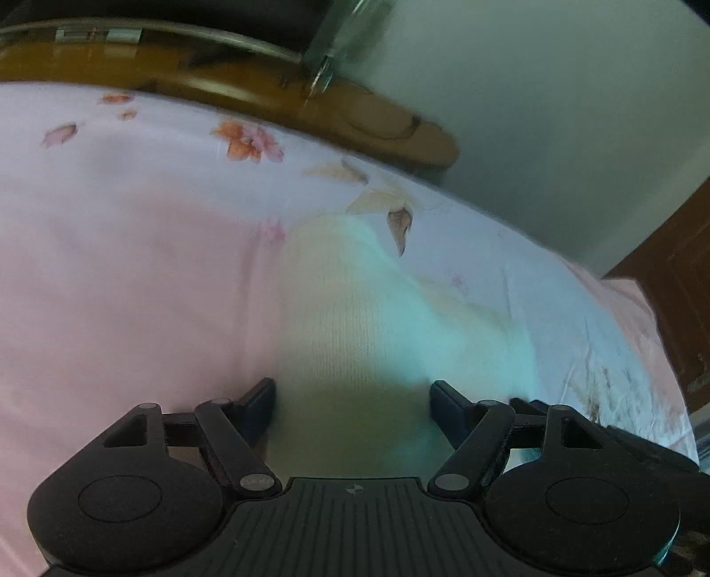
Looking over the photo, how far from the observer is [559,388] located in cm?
27.2

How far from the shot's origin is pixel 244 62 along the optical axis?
1.826 ft

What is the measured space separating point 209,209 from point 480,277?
0.246 m

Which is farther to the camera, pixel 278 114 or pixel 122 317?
pixel 278 114

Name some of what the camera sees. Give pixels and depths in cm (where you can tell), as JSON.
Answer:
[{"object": "pale wall", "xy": [555, 111], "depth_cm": 83.6}, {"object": "pink floral bedsheet", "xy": [111, 266], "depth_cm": 13.1}, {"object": "small white ribbed garment", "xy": [355, 319]}]

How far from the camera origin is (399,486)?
2.38 inches

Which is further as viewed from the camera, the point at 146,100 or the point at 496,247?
the point at 496,247

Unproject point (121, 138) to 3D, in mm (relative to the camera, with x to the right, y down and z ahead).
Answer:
(-179, -129, 180)

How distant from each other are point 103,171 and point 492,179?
1.192 metres

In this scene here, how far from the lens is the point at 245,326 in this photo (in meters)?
0.155

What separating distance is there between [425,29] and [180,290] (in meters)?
0.965

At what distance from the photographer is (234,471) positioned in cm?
6.4

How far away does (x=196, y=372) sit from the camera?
0.426 ft

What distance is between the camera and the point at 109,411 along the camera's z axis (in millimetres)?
99

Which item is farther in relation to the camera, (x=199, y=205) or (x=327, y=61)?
(x=327, y=61)

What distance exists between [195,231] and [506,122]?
1.090 m

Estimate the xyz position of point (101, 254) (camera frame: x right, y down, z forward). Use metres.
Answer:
(-0.130, -0.027, 0.131)

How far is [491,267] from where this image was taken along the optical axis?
1.083 ft
